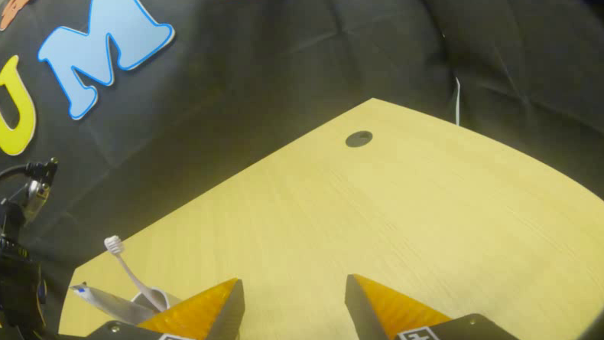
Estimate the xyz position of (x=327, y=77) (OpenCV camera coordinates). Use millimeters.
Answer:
(58, -226, 509)

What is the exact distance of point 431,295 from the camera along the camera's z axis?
0.182m

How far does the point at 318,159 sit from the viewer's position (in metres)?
0.458

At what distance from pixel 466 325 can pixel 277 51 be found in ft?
1.726

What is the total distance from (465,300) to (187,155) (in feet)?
1.810

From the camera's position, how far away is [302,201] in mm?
377

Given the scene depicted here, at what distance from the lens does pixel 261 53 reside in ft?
1.465

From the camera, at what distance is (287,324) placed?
0.210 metres

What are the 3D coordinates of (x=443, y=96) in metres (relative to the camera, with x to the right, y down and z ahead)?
(0.356, -0.214, 0.537)

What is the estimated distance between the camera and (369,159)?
0.394m

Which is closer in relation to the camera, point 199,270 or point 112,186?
point 199,270

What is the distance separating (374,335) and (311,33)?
543 millimetres

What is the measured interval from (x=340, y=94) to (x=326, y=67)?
7.8 cm

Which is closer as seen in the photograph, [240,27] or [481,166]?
[481,166]

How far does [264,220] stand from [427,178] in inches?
9.69

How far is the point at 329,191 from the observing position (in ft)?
1.224

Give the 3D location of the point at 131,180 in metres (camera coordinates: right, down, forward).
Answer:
(-0.400, 0.018, 0.496)

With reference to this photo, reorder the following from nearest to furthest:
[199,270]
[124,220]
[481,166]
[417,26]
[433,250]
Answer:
[433,250], [481,166], [199,270], [417,26], [124,220]

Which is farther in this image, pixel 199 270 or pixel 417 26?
pixel 417 26

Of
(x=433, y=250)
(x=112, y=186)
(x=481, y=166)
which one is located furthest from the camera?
(x=112, y=186)

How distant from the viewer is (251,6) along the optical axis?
0.390 meters

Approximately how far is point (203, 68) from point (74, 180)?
46.6cm

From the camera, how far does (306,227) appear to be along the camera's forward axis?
0.327 meters
